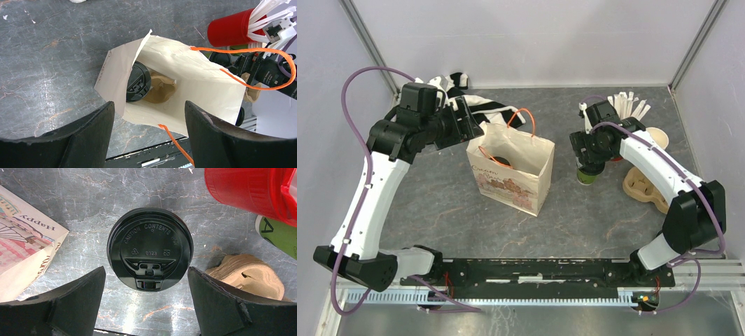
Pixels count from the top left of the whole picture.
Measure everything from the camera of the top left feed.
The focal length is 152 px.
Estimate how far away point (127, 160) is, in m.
0.483
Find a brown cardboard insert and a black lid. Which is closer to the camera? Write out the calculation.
Brown cardboard insert: pixel (163, 91), depth: about 45.4 cm
Black lid: pixel (138, 82), depth: about 32.8 cm
Depths: 32.8 < 45.4
Answer: black lid
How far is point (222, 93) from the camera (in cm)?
29.0
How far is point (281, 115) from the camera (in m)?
0.698
